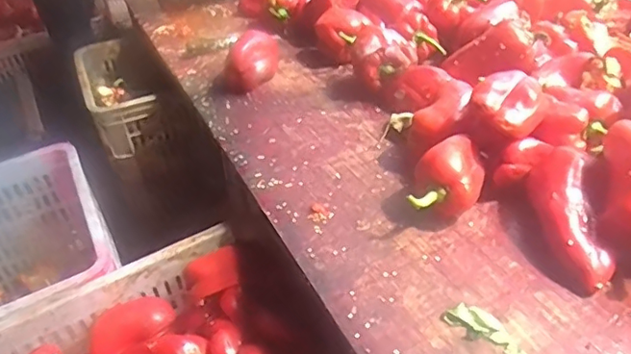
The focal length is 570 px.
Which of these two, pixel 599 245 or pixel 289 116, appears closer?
pixel 599 245

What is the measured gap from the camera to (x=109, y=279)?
0.72 m

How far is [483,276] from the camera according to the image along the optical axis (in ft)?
1.93

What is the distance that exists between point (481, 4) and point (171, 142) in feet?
2.23

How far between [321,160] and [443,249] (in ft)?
0.74

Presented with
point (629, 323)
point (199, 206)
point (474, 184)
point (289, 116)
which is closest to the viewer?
point (629, 323)

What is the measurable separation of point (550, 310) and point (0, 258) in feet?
3.10

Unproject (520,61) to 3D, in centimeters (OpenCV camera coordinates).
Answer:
(29.1, -16.4, 80.2)

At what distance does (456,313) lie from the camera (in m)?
0.55

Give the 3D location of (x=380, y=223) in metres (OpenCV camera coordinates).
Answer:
(0.076, 0.055, 0.666)

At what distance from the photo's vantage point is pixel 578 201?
59.0 centimetres

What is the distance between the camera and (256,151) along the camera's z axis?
2.624ft

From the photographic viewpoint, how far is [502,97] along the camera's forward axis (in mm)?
645

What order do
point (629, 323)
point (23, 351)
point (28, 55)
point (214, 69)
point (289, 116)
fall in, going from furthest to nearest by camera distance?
point (28, 55) → point (214, 69) → point (289, 116) → point (23, 351) → point (629, 323)

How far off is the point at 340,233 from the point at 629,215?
0.980 feet

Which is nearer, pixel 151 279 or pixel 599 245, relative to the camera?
pixel 599 245

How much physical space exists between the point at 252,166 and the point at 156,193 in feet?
1.98

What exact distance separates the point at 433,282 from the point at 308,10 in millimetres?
649

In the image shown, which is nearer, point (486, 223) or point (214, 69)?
point (486, 223)

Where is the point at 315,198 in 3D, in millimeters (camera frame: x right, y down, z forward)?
(1, 27, 705)

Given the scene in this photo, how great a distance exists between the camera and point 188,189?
1328mm

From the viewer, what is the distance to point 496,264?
598 mm

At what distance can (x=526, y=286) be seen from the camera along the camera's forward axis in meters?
0.57
